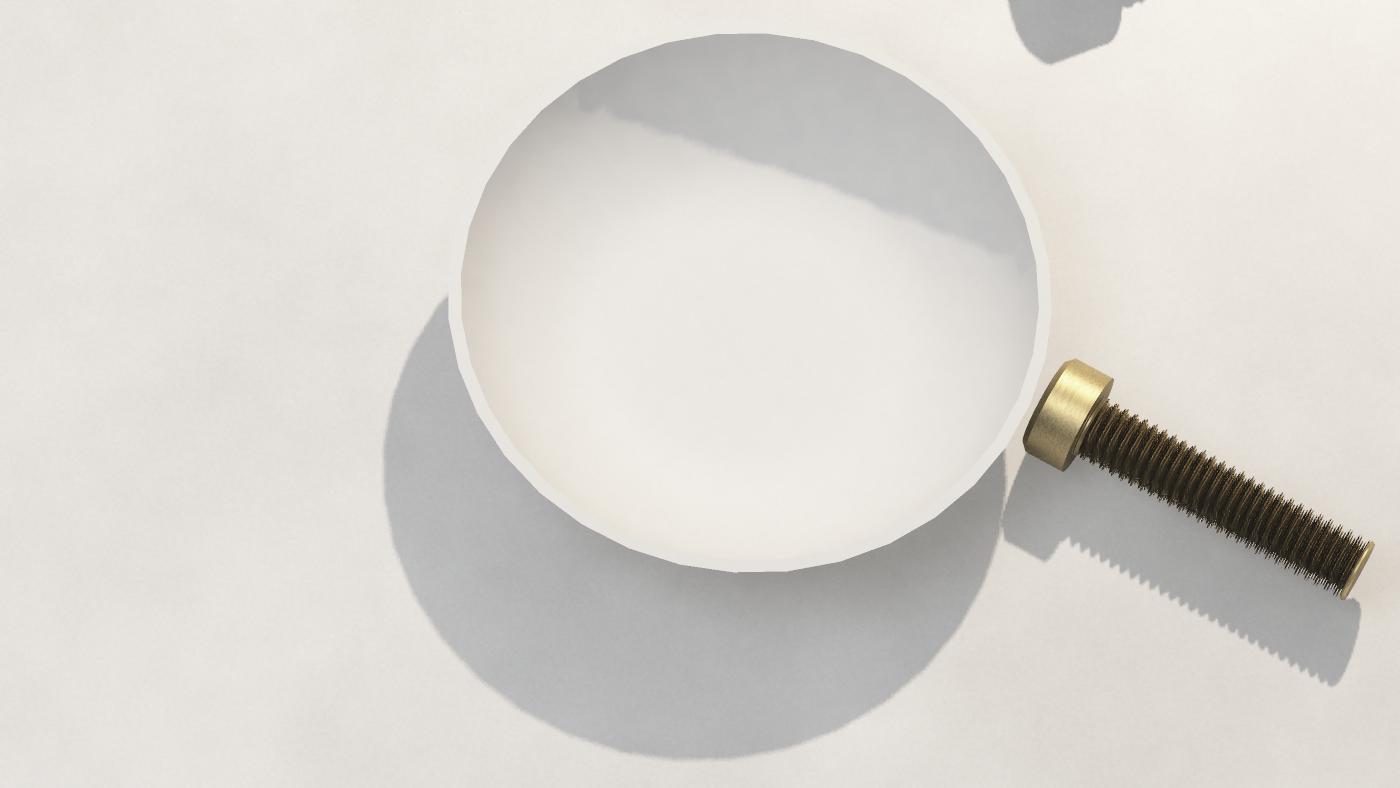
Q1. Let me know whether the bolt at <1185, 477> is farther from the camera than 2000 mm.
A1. No

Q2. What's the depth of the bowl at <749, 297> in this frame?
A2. 1187 mm

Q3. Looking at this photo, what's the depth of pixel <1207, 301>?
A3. 1194 mm

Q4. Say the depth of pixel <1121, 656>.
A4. 1158 mm

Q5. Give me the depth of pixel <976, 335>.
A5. 1174 mm

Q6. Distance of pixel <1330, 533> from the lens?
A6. 1158 mm

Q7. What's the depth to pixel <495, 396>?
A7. 1153 mm

